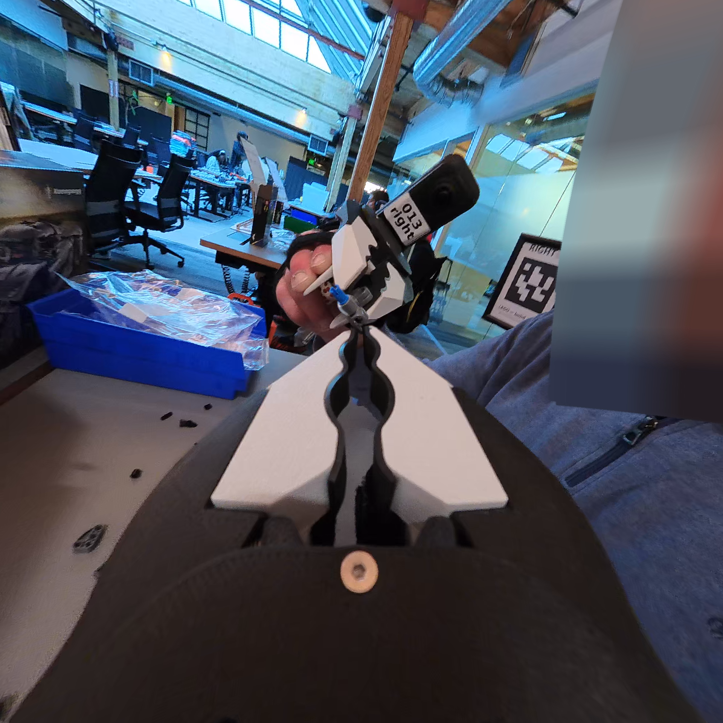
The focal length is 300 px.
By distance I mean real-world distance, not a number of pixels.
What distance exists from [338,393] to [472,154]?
4631 millimetres

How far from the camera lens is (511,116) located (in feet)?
10.235

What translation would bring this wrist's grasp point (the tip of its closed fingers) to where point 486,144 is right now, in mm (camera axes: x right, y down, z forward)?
(1506, -2592, 3498)

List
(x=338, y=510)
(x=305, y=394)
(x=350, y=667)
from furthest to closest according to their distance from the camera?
1. (x=338, y=510)
2. (x=305, y=394)
3. (x=350, y=667)

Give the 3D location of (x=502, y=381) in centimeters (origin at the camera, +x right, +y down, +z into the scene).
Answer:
(20.2, 2.9, 43.3)

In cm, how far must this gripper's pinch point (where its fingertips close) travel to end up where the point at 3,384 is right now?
54.9

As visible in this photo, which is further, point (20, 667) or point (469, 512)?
point (20, 667)

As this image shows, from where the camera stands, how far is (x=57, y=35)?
497.6 cm

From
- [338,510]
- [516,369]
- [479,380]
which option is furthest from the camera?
[479,380]

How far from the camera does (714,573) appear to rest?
0.204 m

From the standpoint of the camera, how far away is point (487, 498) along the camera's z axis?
6.4 cm

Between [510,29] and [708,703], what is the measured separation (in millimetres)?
4877

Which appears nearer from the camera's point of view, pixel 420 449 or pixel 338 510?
pixel 420 449

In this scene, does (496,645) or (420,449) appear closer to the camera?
(496,645)

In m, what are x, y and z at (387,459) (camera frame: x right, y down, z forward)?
(0.006, 0.023, 0.073)

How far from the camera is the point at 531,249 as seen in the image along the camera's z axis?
3.284ft

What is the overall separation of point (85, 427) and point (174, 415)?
0.099 metres

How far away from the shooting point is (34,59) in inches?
188.89

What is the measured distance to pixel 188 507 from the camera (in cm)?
6.2

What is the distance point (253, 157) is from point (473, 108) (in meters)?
3.492

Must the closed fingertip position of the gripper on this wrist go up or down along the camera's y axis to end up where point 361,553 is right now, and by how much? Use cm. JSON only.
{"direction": "down", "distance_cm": 4.8}

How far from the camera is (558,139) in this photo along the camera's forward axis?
258.9 centimetres

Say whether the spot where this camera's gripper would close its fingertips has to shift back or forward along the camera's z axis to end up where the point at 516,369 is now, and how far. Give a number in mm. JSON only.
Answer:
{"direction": "forward", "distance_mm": 268}

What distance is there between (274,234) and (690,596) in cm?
250.5

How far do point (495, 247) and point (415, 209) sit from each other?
10.973 ft

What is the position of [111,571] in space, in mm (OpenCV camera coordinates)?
(-44, 36, 53)

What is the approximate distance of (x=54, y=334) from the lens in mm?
428
